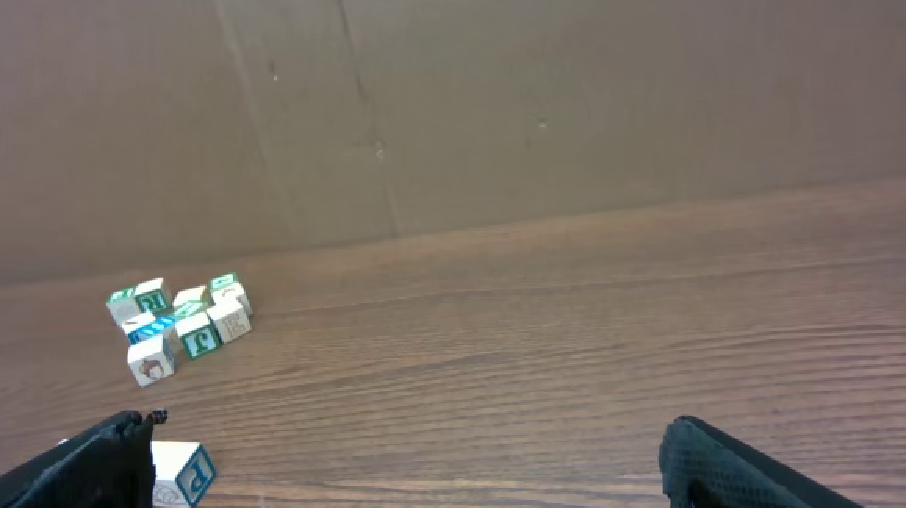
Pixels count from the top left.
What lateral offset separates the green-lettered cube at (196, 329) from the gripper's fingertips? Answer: With respect to the gripper tips, the lateral displacement of the green-lettered cube at (196, 329) is 21.4 centimeters left.
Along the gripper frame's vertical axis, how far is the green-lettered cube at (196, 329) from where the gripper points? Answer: The TCP, moving up or down in the gripper's frame to center on the green-lettered cube at (196, 329), needs to go 19.3 centimeters down.
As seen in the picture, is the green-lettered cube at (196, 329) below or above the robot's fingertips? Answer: In the picture, the green-lettered cube at (196, 329) is above the robot's fingertips.
